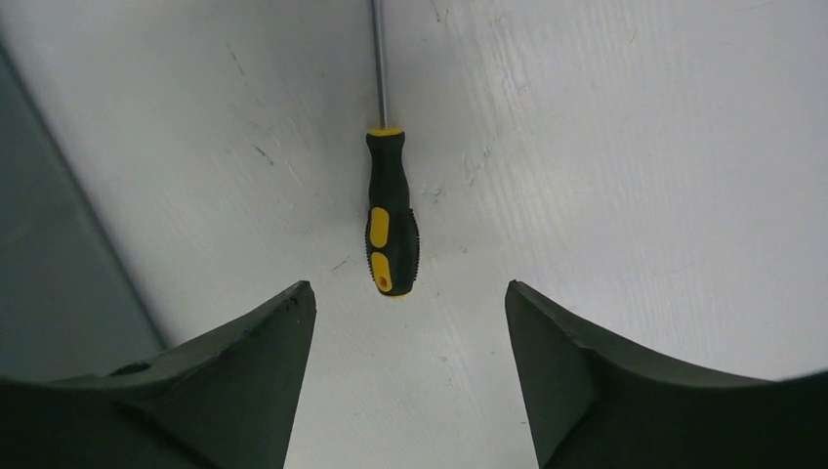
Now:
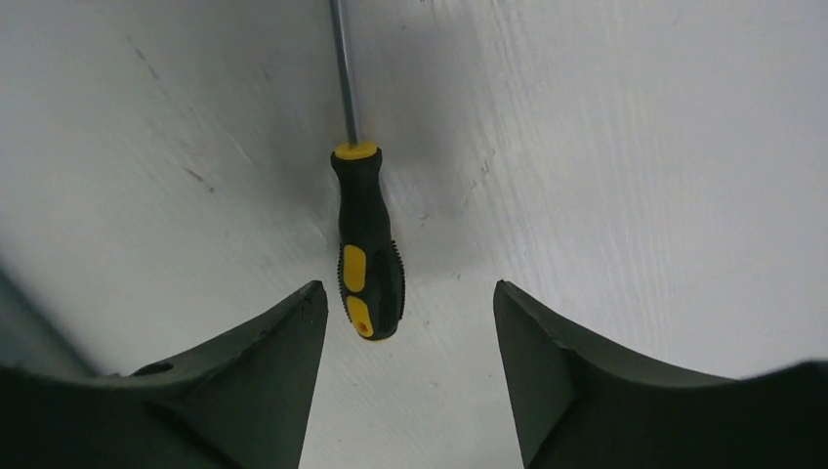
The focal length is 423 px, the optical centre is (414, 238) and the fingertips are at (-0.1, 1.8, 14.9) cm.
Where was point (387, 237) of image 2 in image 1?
[406, 204]
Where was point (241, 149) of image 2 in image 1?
[297, 131]
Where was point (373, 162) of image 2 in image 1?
[398, 139]
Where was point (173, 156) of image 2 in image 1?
[246, 135]
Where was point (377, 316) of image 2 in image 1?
[396, 271]
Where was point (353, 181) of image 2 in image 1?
[382, 154]
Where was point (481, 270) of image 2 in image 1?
[484, 245]
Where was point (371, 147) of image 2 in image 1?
[397, 129]
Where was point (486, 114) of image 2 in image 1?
[487, 109]
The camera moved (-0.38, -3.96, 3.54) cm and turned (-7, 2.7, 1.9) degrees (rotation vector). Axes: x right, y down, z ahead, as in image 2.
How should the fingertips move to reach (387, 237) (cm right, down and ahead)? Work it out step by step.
In image 1: (406, 204)
Lens distortion: small
With the camera's turn undone = (406, 204) rotated by (7, -2.7, -1.9) degrees = (384, 152)
Disparity in y = 152 − 237 = -85 px
Pixels from centre = 152 − 238 = -86 px
Depth = (focal length × move down − pixels from centre × move ahead) ÷ disparity = (423 × (-3.96) − (-86) × 3.54) ÷ (-85) = (-1675.08 − (-304.44)) ÷ (-85) = -1370.64 ÷ (-85) = 16.1 cm
Right of the camera = (x − centre x) × depth ÷ focal length = (387 − 414) × 16.1 ÷ 423 = -1.0 cm
Down from the camera = (y − centre y) × depth ÷ focal length = (237 − 238) × 16.1 ÷ 423 = 0.0 cm
Offset = (right, down, depth) − fingertips = (-1.0, 0.0, 16.1) − (-0.1, 1.8, 14.9) = (-0.9, -1.8, 1.2) cm
Between the fingers? no
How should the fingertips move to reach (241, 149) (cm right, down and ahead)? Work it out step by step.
In image 1: (297, 131)
Lens distortion: small
With the camera's turn undone = (297, 131) rotated by (7, -2.7, -1.9) degrees = (266, 76)
Disparity in y = 76 − 149 = -73 px
Pixels from centre = 76 − 238 = -162 px
Depth = (focal length × move down − pixels from centre × move ahead) ÷ disparity = (423 × (-3.96) − (-162) × 3.54) ÷ (-73) = (-1675.08 − (-573.48)) ÷ (-73) = -1101.6 ÷ (-73) = 15.1 cm
Right of the camera = (x − centre x) × depth ÷ focal length = (241 − 414) × 15.1 ÷ 423 = -6.2 cm
Down from the camera = (y − centre y) × depth ÷ focal length = (149 − 238) × 15.1 ÷ 423 = -3.2 cm
Offset = (right, down, depth) − fingertips = (-6.2, -3.2, 15.1) − (-0.1, 1.8, 14.9) = (-6.1, -5.0, 0.2) cm
Between the fingers? no
